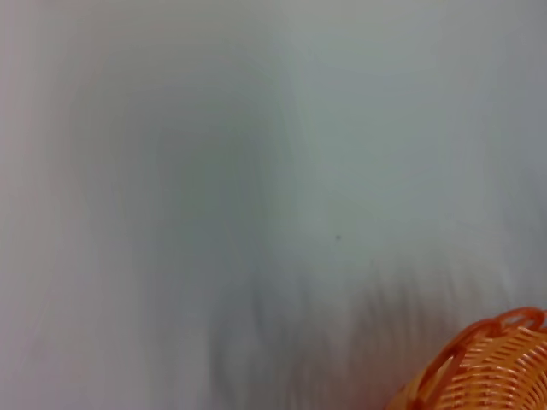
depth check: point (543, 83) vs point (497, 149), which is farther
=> point (543, 83)
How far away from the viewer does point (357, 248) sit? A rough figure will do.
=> 22cm
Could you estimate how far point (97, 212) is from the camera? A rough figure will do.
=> 15cm
